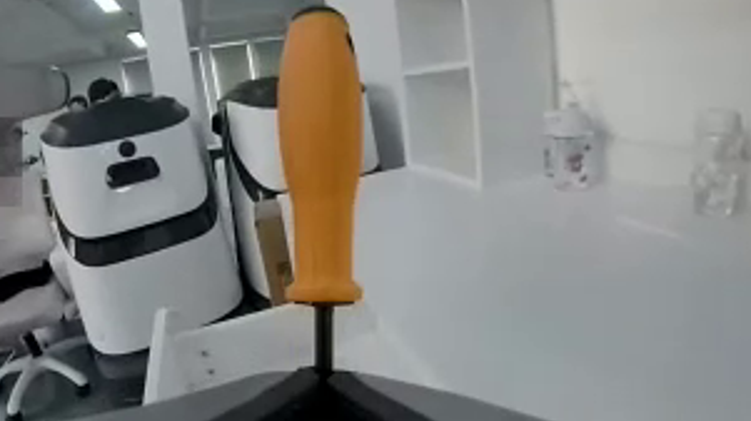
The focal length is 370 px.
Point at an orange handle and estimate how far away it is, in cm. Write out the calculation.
Location: (320, 93)
Endpoints: (319, 8), (319, 302)
Span in the image = 302 - 8 = 294 px
True span ~ 9.1 cm
Distance = focal length * true span / span in the image = 370 * 9.1 / 294 = 11.5 cm
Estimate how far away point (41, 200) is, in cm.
138.0
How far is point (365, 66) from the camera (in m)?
1.597
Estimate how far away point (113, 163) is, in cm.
104.7
